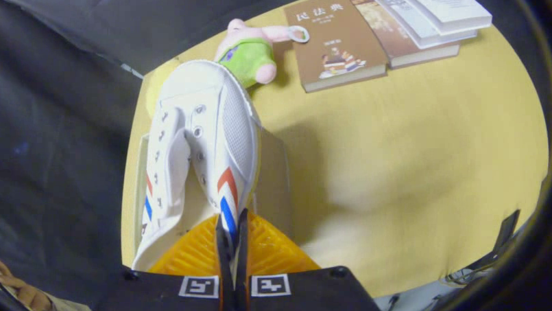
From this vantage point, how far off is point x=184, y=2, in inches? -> 20.5
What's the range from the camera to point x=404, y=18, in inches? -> 11.2
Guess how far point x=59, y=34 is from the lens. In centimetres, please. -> 42.1
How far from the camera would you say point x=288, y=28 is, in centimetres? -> 39.4
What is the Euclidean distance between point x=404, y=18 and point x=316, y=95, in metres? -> 0.255
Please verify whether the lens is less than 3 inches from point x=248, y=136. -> nope
